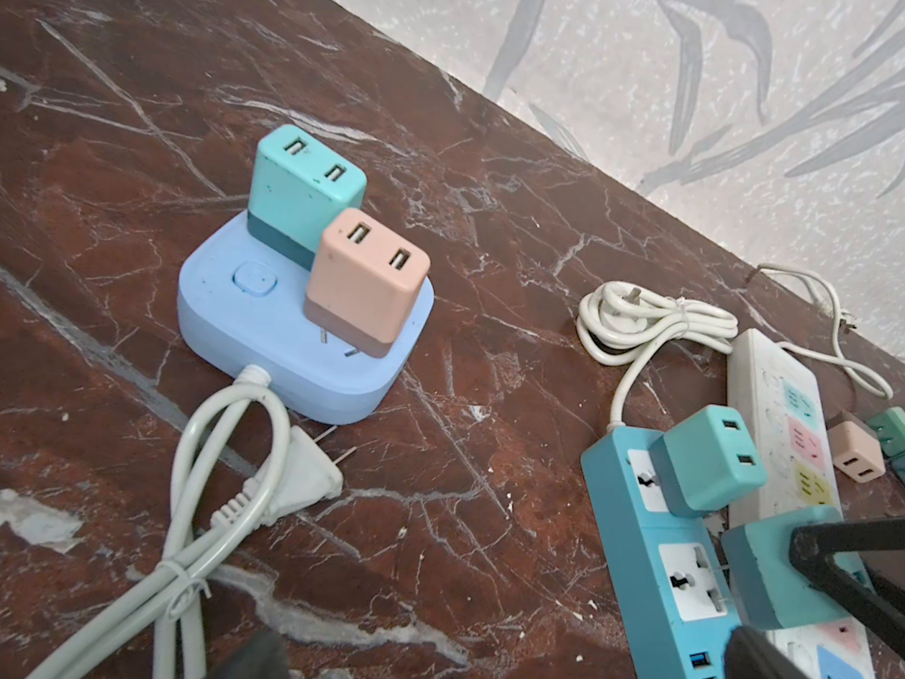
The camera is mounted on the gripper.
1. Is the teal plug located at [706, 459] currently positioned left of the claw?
No
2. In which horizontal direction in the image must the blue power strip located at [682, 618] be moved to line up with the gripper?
Left
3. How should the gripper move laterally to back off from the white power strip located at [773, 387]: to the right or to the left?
Left
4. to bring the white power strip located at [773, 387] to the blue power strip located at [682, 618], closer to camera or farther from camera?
Closer
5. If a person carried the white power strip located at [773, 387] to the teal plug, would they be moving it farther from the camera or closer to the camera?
Closer
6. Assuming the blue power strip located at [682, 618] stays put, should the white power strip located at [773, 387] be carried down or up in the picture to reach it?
Down
